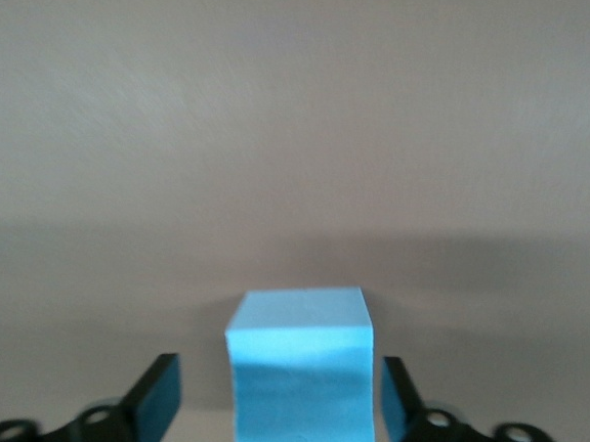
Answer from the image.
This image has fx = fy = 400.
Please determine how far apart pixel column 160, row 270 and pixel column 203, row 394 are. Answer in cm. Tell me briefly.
7.7 centimeters or so.
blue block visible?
Yes
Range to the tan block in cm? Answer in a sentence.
I can't see the tan block here.
